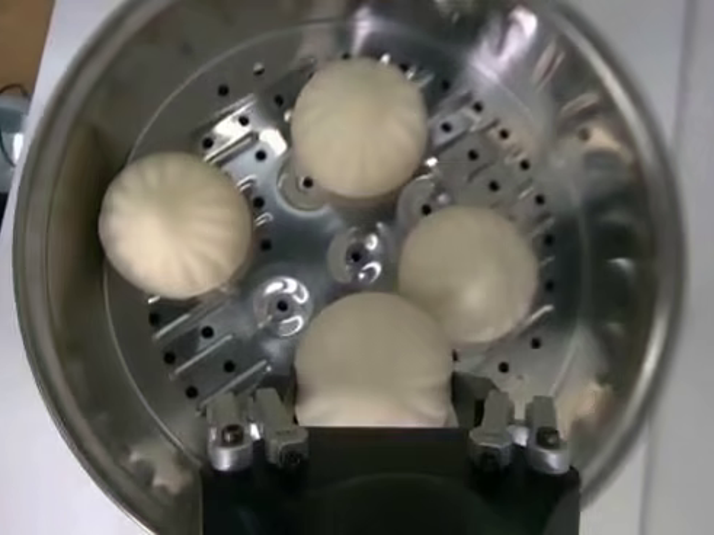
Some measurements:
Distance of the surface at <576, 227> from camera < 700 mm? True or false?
true
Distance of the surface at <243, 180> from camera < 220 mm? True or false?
false
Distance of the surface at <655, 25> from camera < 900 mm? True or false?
true
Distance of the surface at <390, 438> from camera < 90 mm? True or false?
false
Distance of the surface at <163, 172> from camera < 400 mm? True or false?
true
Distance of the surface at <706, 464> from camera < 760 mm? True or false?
true
